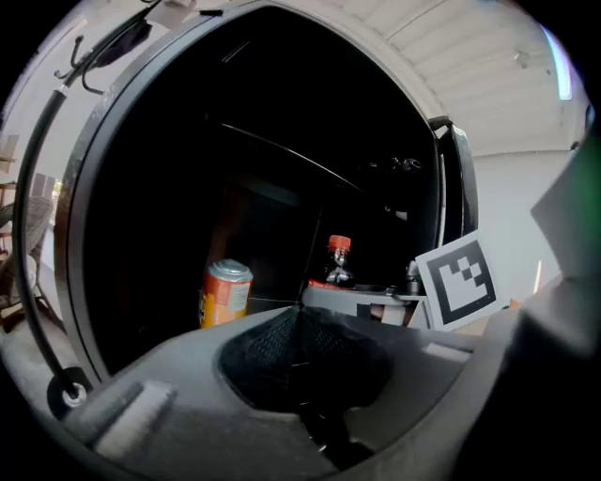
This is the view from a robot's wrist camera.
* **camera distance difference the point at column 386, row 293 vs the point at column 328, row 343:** 0.044 m
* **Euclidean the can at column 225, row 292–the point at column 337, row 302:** 0.129 m
